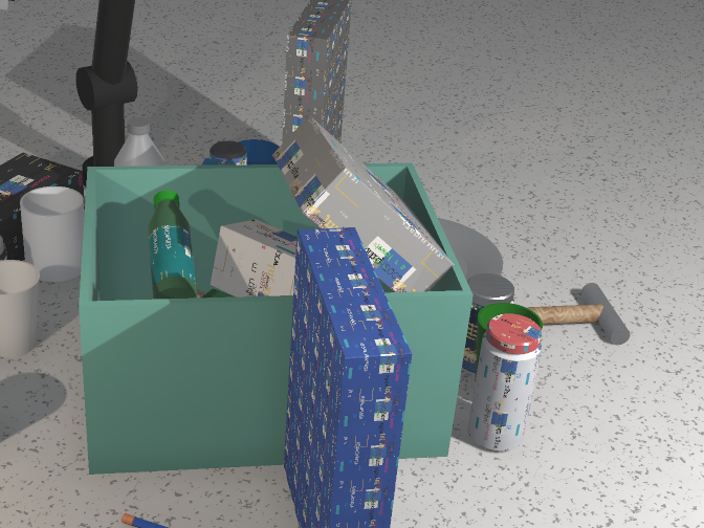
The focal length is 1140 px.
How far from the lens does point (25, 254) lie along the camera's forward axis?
154.3 centimetres

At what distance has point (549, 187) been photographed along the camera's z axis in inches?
74.48

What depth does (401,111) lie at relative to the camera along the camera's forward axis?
2.108m

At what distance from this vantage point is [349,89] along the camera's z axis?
2177mm

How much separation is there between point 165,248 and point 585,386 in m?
0.553

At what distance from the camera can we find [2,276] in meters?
1.401

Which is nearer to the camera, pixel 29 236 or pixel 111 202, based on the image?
pixel 111 202

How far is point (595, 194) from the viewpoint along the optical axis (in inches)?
74.07

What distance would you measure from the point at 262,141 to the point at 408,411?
640 mm

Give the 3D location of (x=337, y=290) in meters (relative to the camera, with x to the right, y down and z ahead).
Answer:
(-0.013, 0.024, 1.019)

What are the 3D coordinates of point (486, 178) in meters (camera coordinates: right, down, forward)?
(0.223, -0.141, 1.901)

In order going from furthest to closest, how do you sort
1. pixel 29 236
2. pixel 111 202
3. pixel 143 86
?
pixel 143 86
pixel 29 236
pixel 111 202

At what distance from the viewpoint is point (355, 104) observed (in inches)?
83.51

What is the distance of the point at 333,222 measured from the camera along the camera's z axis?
3.890 ft

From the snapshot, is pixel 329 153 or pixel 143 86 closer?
pixel 329 153

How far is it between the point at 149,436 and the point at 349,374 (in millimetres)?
358

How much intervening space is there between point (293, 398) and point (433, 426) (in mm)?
184
